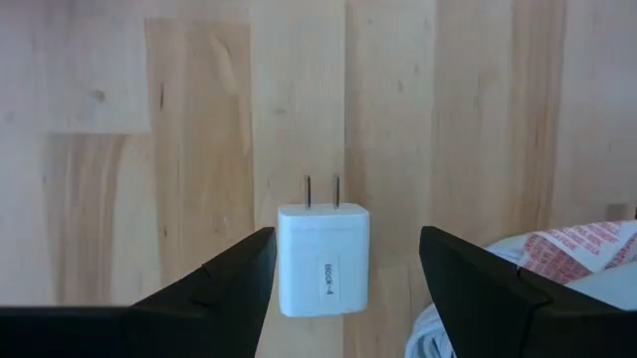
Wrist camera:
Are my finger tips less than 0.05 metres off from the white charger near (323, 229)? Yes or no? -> yes
